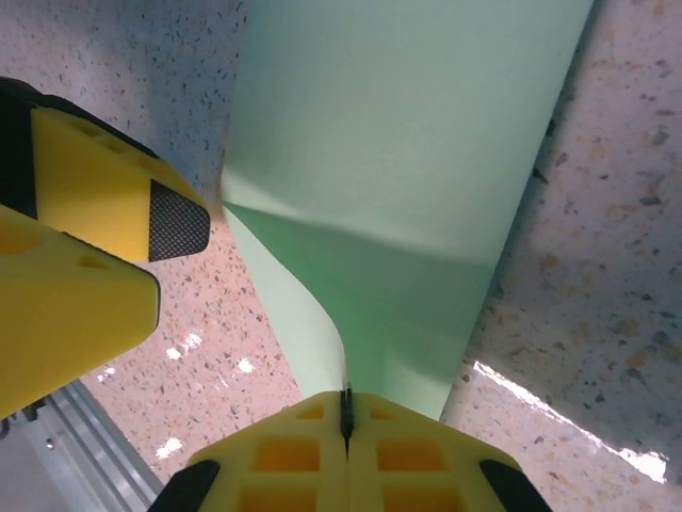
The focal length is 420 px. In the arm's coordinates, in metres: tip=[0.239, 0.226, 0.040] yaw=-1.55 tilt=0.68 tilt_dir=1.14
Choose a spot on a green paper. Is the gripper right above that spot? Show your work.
Green paper: at (405, 139)
Going straight down, the gripper lands at: (415, 364)
Offset right in the picture: about -0.004 m
Offset up in the picture: about 0.062 m
Picture right, in the arm's axes = (cos(yaw), sin(yaw)) = (cos(-1.55), sin(-1.55)) = (0.021, -1.000)
Picture up, in the arm's axes = (-sin(yaw), cos(yaw)) = (1.000, 0.021)
Move = offset right * picture right + offset up * picture up = -0.004 * (0.021, -1.000) + 0.062 * (1.000, 0.021) = (0.062, 0.005) m
New position = tip + move = (0.239, 0.226) + (0.062, 0.005) = (0.301, 0.231) m
Length of the move = sqrt(0.062^2 + 0.005^2) = 0.062 m
Lined up (within 0.02 m)? 0.062 >= 0.02, so no
